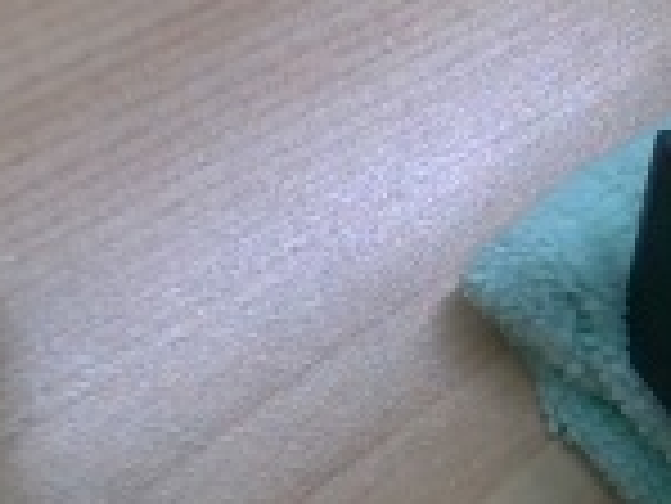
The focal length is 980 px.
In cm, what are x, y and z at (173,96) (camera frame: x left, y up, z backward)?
(2.1, 2.0, -12.5)

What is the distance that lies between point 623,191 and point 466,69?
35 mm

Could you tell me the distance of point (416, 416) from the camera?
115mm

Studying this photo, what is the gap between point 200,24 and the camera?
0.426 feet

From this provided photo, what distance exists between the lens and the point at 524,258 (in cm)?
10.3

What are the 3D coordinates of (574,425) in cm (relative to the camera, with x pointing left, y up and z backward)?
(-2.6, -1.9, -11.5)

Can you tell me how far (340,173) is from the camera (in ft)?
0.410

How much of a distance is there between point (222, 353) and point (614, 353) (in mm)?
43

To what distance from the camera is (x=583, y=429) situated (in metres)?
0.114

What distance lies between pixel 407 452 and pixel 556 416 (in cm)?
1.8

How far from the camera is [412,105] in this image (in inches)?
5.10

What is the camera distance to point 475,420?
11.6 centimetres

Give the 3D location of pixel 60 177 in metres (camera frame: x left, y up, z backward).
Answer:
(0.035, 0.009, -0.119)

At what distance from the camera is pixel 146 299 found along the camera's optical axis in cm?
11.6

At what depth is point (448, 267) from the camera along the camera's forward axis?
12.2 centimetres

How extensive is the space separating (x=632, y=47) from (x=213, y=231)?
2.49 inches
